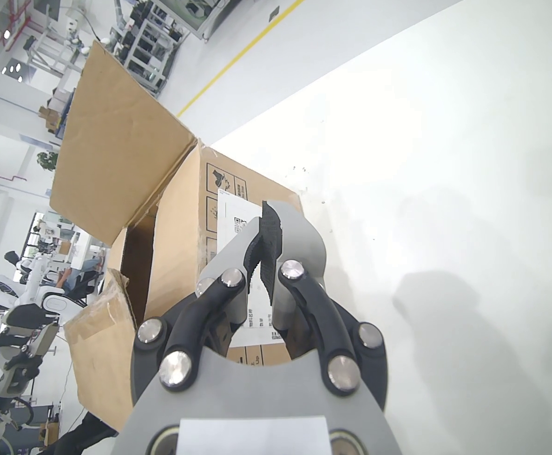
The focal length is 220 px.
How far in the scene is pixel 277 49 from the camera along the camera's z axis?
1.558 m

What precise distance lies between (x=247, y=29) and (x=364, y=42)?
1557 millimetres

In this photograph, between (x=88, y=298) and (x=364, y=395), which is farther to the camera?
(x=88, y=298)

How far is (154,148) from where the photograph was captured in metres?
0.223

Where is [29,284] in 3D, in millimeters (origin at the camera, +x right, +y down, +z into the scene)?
(-1852, 438, 1492)

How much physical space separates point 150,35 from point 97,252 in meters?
4.122

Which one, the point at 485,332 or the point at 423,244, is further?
the point at 423,244

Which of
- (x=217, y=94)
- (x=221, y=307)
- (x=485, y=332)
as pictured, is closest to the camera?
(x=221, y=307)

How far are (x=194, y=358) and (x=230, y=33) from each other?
3.131 metres

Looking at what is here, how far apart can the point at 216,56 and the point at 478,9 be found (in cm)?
291.5

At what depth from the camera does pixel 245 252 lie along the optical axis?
10.1cm

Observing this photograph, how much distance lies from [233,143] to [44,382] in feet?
19.400

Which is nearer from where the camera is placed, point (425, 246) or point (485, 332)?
point (485, 332)

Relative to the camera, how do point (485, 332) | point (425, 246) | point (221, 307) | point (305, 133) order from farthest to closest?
point (305, 133), point (425, 246), point (485, 332), point (221, 307)

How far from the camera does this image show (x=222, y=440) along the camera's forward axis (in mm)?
48

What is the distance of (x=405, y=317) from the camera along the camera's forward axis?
192 millimetres

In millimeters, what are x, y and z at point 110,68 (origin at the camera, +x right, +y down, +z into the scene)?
(-139, -133, 167)

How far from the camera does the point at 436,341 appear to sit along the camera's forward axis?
0.568 ft

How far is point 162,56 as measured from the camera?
12.655 ft

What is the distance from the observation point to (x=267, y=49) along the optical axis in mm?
1655

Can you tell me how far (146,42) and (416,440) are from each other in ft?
18.634

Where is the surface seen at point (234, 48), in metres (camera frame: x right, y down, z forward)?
(-0.420, -1.798, 2.090)

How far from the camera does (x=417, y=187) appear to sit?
8.17 inches
